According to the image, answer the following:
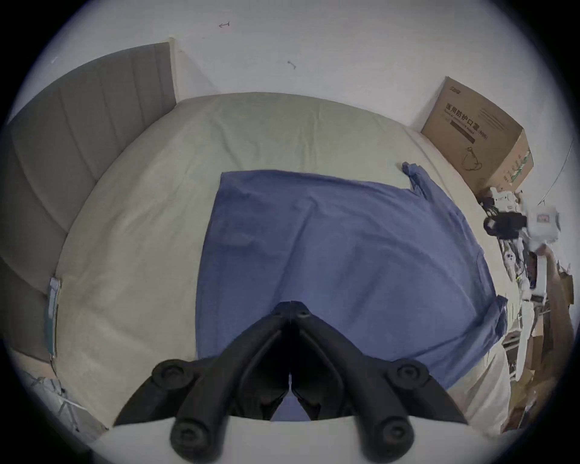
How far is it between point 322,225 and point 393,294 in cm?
14.6

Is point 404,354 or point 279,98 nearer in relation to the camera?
point 404,354

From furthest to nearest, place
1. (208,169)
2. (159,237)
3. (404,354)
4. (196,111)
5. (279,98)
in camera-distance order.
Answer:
(279,98) > (196,111) > (208,169) > (159,237) > (404,354)

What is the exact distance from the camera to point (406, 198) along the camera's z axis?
324mm

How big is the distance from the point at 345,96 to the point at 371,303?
0.985 meters

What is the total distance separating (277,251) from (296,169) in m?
0.175

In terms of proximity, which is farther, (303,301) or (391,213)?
(391,213)

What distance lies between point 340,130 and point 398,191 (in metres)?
0.277

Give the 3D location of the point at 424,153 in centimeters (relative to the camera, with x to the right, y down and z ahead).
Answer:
(59.0, -34.7, 55.0)

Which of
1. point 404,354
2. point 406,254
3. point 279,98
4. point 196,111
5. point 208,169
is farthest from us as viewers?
point 279,98

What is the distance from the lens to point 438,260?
0.248 meters

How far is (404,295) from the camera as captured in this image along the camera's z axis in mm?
207

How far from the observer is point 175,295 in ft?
0.555

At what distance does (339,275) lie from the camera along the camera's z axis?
21.2 centimetres

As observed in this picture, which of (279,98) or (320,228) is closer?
(320,228)

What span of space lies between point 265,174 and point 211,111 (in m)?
0.450

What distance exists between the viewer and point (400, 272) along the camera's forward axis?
227 mm

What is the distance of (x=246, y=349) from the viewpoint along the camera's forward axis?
0.060 meters

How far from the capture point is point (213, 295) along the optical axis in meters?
0.178

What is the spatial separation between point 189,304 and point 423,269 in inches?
13.95

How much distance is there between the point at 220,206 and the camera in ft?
0.804

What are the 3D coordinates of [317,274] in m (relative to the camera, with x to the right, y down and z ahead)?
(0.035, 0.052, 0.210)

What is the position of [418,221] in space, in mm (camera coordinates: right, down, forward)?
(266, -24, 293)
